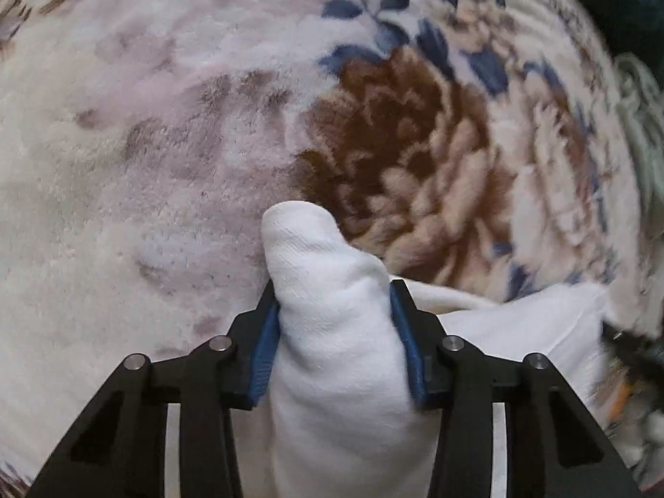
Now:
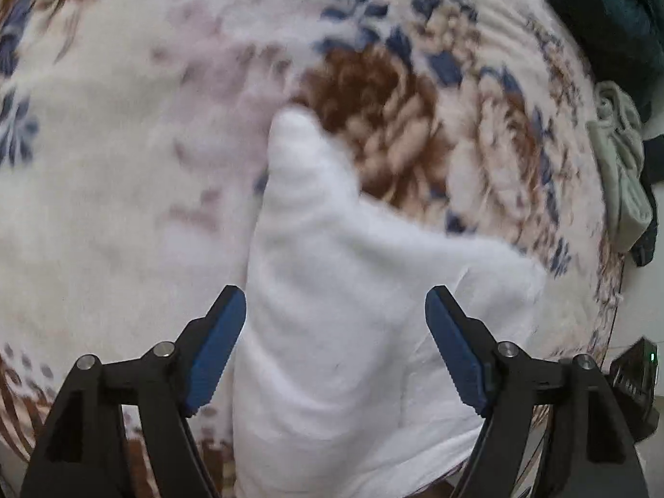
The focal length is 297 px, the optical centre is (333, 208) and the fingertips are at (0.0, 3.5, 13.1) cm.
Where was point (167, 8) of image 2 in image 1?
[96, 39]
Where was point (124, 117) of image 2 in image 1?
[60, 222]
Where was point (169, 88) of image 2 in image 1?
[109, 168]
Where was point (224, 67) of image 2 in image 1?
[185, 120]
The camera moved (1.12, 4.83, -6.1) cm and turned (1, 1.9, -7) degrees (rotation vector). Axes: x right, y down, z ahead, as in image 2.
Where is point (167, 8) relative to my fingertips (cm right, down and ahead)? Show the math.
In image 1: (96, 39)
Lens distortion: too large to triangulate
Estimated depth: about 14.9 cm
Right of the camera: about -11.8 cm
Down from the camera: about -14.1 cm
From the fingertips = (right, down, depth) - fingertips = (-11.8, -14.1, 14.9) - (0.0, 3.5, 13.1) = (-11.8, -17.6, 1.8) cm
Would closing now pinch that exact spot? no
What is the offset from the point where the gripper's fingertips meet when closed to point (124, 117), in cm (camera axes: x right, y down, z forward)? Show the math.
In image 1: (60, 222)
Lens distortion: too large to triangulate
Estimated depth: about 14.0 cm
Right of the camera: about -12.6 cm
Down from the camera: about -5.4 cm
From the fingertips = (right, down, depth) - fingertips = (-12.6, -5.4, 14.0) - (0.0, 3.5, 13.1) = (-12.6, -8.9, 0.9) cm
Would closing now pinch that exact spot? no
